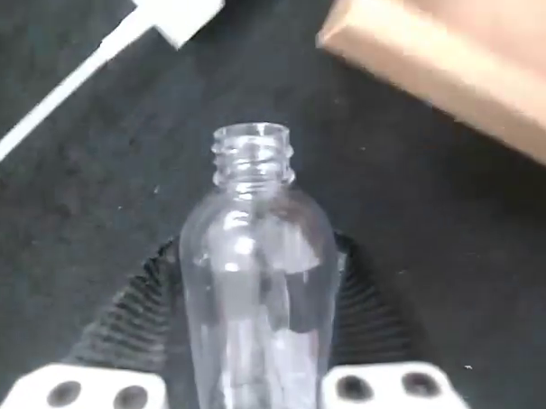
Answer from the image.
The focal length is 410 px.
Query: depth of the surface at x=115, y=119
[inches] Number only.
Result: 5.2
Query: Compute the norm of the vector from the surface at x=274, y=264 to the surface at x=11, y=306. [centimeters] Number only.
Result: 11.3
